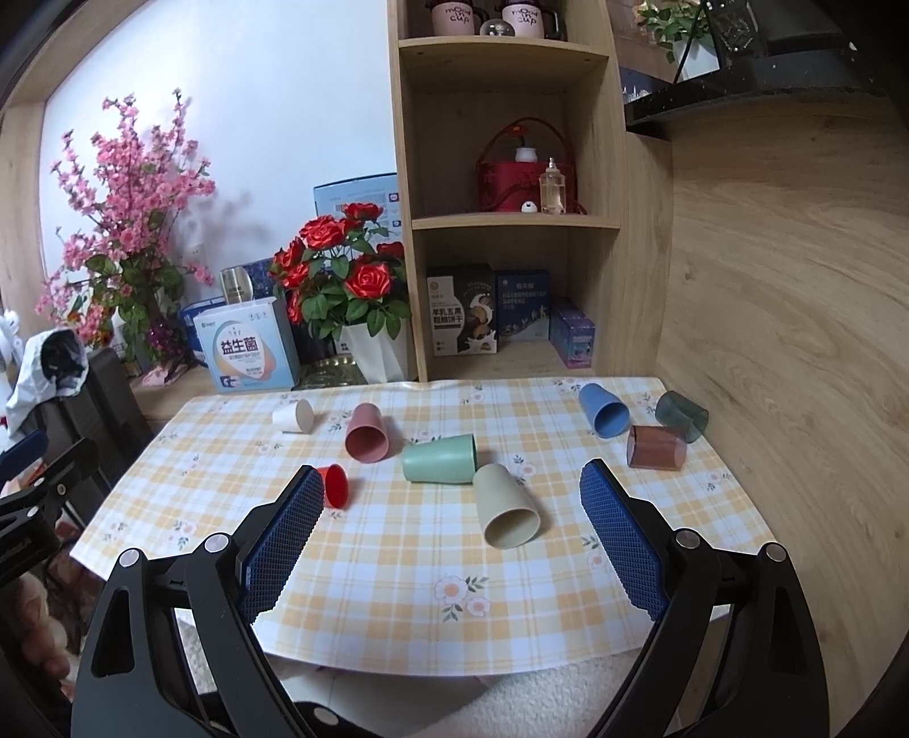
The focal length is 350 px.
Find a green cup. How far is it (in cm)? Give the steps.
Pixel: (446, 460)
Opposite edges: (402, 467), (475, 458)
Apparent size = √((475 - 402)² + (467 - 458)²) = 74 px
True size ≈ 10.6 cm
Depth = focal length · true size / apparent size = 350 · 10.6 / 74 = 50.1 cm
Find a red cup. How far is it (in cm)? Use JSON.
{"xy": [333, 475], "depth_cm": 47.6}
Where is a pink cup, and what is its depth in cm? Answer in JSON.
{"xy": [367, 421], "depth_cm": 54.9}
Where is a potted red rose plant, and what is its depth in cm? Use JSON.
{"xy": [348, 298], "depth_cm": 63.1}
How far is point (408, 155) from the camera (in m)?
0.549
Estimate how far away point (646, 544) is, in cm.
6.7
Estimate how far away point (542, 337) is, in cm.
101.1
